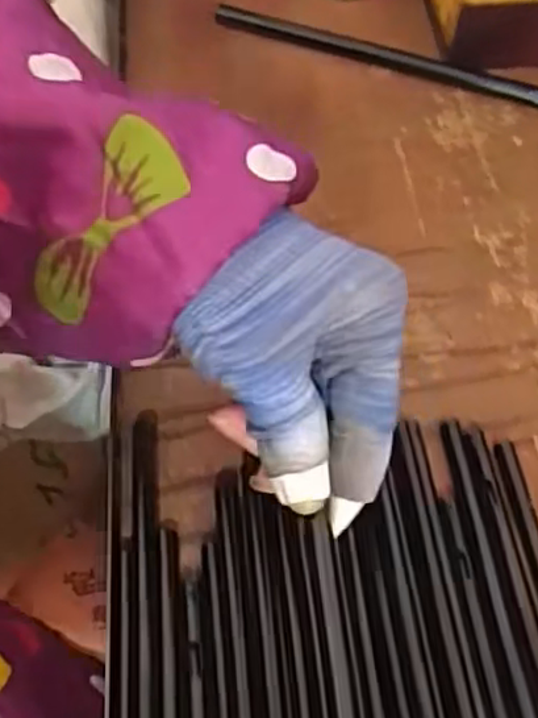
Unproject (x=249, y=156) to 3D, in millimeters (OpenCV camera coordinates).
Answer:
(-6, -63, 242)

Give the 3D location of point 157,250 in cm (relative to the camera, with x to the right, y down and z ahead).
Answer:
(-3.3, -3.2, 23.4)

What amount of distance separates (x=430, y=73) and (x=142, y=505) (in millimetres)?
299

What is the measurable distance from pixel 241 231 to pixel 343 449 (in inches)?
3.03

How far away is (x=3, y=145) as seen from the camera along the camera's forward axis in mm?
242

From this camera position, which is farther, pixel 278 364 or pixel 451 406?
pixel 451 406

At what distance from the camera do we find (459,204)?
411mm

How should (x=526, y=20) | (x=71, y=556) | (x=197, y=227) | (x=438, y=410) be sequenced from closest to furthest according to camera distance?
(x=197, y=227)
(x=438, y=410)
(x=526, y=20)
(x=71, y=556)

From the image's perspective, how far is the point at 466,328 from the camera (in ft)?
1.226

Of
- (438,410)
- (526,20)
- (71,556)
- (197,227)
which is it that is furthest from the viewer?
(71,556)

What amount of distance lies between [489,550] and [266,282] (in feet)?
0.507

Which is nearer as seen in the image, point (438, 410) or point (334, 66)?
point (438, 410)

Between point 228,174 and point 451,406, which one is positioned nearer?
point 228,174

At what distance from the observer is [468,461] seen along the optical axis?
333 millimetres

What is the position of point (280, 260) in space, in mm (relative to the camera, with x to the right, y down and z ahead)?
(4, -30, 242)

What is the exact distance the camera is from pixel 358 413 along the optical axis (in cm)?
25.2

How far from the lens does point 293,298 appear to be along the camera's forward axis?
23.9 centimetres

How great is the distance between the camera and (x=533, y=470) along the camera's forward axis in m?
0.338

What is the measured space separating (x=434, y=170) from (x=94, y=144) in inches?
9.31

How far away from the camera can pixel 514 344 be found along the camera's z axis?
1.208 feet

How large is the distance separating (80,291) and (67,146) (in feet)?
0.148

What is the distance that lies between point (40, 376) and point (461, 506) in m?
0.242

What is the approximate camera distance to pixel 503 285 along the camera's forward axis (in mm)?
387
